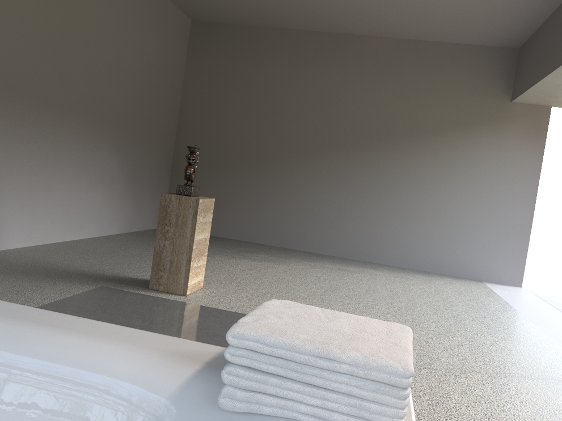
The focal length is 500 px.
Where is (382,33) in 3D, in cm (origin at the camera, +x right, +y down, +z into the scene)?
(132, -231, 651)

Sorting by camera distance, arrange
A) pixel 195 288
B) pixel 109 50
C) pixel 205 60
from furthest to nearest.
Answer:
pixel 205 60 → pixel 109 50 → pixel 195 288

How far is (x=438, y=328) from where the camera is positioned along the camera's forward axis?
12.0ft

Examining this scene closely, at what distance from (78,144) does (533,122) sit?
212 inches

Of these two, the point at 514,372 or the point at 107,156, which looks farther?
the point at 107,156

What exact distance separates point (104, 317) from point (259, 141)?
14.8 ft

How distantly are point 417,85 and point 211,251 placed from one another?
344 cm

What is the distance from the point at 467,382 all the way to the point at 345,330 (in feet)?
6.46

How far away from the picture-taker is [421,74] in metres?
6.57

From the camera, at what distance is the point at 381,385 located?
31.2 inches

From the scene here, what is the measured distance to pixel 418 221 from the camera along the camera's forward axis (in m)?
6.63

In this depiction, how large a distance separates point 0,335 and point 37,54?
3866mm

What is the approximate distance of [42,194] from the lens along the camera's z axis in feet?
15.1

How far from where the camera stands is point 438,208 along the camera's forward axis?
657 centimetres

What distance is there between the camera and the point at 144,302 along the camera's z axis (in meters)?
3.25

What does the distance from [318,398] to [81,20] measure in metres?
4.88

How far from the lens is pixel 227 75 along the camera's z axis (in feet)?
23.2

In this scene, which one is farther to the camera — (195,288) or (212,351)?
(195,288)

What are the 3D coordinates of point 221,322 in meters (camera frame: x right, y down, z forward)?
(-0.36, 0.68, 3.06)

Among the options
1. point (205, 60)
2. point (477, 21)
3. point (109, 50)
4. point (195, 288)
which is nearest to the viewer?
point (195, 288)

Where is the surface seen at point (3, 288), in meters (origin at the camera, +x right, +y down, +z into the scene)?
(-1.71, 0.48, 3.11)

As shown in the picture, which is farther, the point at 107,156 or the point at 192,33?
the point at 192,33

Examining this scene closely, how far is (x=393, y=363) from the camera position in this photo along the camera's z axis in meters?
0.79
